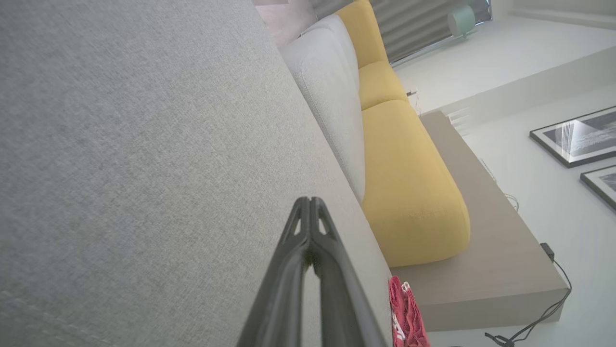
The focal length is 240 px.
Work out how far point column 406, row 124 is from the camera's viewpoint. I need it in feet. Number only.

4.2

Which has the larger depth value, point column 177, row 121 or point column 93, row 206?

point column 177, row 121

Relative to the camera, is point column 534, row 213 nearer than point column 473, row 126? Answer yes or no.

Yes

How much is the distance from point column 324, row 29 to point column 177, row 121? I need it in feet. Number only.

4.7

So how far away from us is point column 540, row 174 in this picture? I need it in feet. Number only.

4.3

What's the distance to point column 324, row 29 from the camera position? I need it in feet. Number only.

4.4

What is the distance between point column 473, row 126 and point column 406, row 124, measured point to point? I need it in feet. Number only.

3.4

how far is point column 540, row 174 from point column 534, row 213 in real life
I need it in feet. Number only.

1.0

